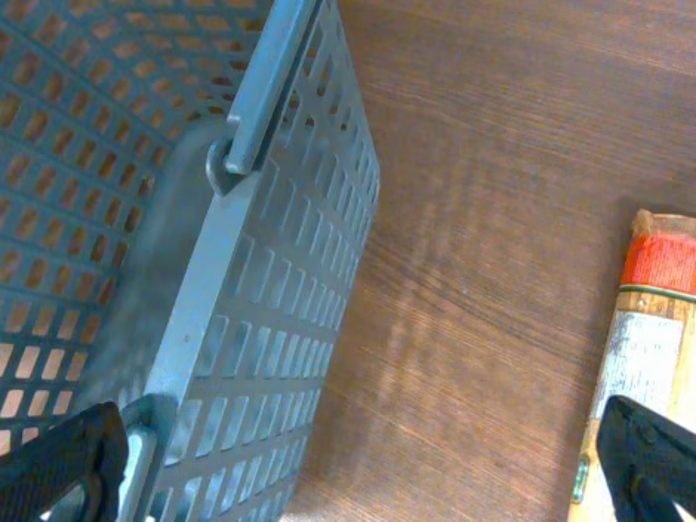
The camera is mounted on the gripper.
In the left-right direction, the grey perforated basket near <70, 211> is displaced from the claw by 0.243 meters to the left.
Along the gripper's pointing direction, the grey perforated basket near <70, 211> lies ahead of the fingertips by 0.297 meters.
